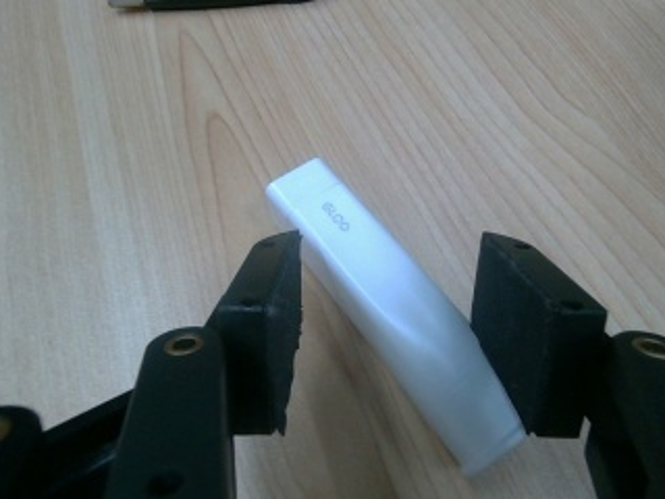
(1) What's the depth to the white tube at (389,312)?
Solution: 4.3 inches
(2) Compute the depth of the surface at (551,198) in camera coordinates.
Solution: 5.8 inches
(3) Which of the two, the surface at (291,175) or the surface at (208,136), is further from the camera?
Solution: the surface at (208,136)
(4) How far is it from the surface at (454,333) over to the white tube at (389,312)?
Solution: 0.6 inches
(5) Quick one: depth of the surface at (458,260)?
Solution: 5.4 inches
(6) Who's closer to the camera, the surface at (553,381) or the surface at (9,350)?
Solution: the surface at (553,381)
